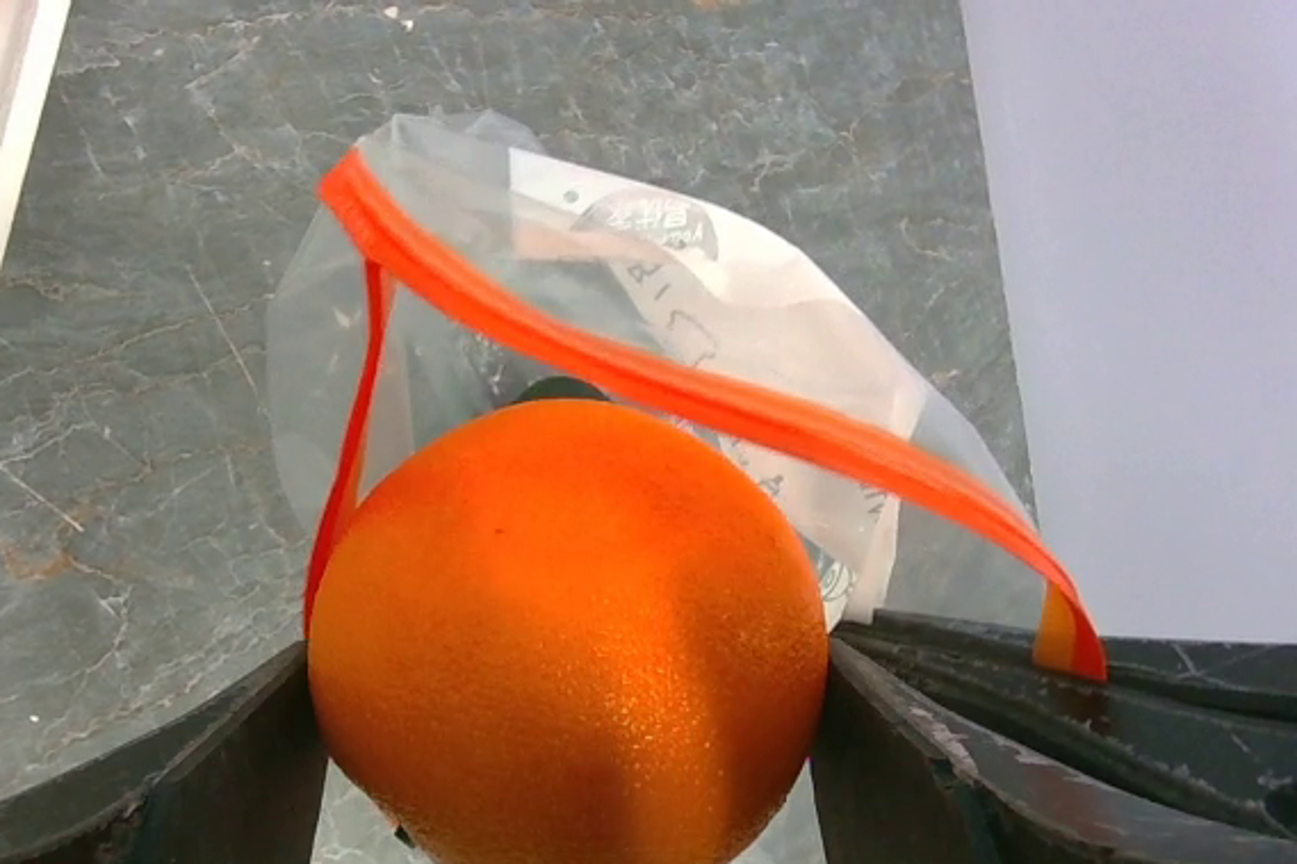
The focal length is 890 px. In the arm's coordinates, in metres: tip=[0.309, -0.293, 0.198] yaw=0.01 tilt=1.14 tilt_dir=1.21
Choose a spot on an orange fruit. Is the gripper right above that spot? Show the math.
Orange fruit: at (570, 625)
Going straight down, the gripper lands at: (567, 660)
Gap right in the image ≈ -0.026 m
Gap up in the image ≈ 0.004 m
Image right, in the arm's axes = (cos(yaw), sin(yaw)) = (cos(0.01), sin(0.01)) = (1.000, 0.010)
Image up, in the arm's axes = (-sin(yaw), cos(yaw)) = (-0.010, 1.000)
Move = gap right * image right + gap up * image up = -0.026 * (1.000, 0.010) + 0.004 * (-0.010, 1.000) = (-0.026, 0.004) m
Goal = tip + move = (0.309, -0.293) + (-0.026, 0.004) = (0.283, -0.289) m
Distance to move = sqrt((-0.026)^2 + 0.004^2) = 0.026 m
Lined up (within 0.02 m)? 0.026 >= 0.02, so no
